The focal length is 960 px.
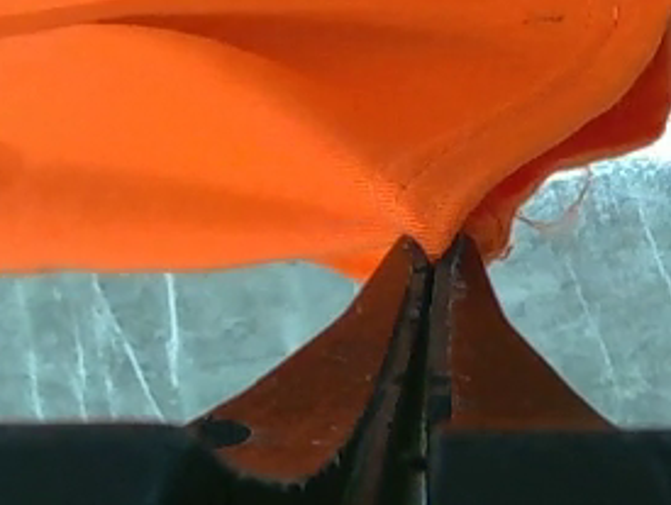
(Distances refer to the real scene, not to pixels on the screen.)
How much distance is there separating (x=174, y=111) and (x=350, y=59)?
0.068 meters

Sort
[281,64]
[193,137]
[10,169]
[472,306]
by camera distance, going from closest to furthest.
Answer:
[472,306]
[281,64]
[193,137]
[10,169]

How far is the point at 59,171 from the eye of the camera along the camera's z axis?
33.2 cm

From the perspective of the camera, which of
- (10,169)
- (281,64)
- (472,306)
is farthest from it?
(10,169)

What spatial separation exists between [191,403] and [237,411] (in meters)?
0.266

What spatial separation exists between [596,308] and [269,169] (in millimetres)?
96

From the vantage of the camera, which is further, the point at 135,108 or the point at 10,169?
the point at 10,169

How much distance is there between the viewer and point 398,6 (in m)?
0.222

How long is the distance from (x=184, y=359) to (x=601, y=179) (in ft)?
0.573

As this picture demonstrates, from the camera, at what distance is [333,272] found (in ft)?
0.906

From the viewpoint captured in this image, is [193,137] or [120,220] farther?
[120,220]

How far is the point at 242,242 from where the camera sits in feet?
0.916

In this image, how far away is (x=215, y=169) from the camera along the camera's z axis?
0.280 meters

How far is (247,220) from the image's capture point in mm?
276

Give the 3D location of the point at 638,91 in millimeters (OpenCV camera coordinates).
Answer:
(64, -34, 196)

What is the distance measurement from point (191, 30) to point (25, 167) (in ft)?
0.348

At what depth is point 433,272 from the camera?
124mm

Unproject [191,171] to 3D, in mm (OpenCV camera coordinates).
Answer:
(-41, -24, 286)

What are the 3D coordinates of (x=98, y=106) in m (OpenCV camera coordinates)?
(-0.072, -0.046, 0.306)

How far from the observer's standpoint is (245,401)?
88mm

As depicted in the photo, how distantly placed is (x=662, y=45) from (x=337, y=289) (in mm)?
122

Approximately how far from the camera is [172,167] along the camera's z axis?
292 millimetres

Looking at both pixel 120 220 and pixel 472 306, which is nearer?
pixel 472 306
